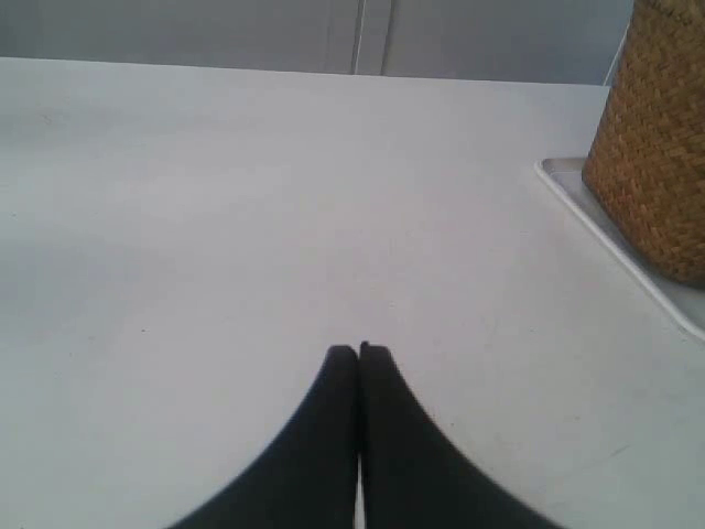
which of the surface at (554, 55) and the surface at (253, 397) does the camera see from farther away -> Between the surface at (253, 397) and the surface at (554, 55), the one that lies farther from the camera is the surface at (554, 55).
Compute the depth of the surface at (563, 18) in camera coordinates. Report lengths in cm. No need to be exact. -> The surface at (563, 18) has a depth from the camera of 107 centimeters.
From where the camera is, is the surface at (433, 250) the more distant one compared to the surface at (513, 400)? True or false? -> true
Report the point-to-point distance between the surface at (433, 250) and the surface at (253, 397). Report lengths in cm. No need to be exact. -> The straight-line distance between the surface at (433, 250) and the surface at (253, 397) is 19 centimeters.
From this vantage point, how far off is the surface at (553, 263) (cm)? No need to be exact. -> The distance from the camera to the surface at (553, 263) is 43 centimeters.
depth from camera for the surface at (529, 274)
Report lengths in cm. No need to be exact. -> Along the camera's viewing axis, the surface at (529, 274) is 42 centimeters out.
